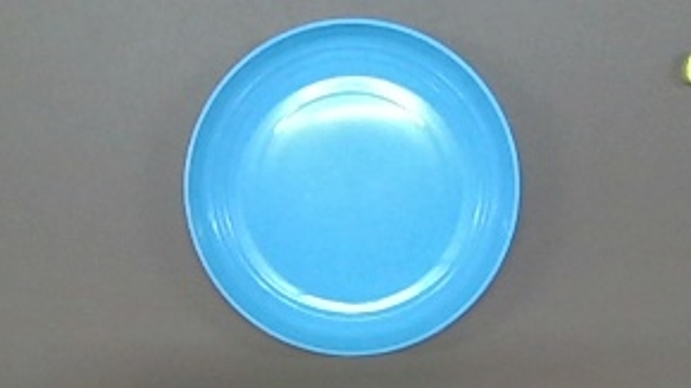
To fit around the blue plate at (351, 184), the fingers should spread 19.5 cm.
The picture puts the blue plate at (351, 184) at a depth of 55.9 cm.
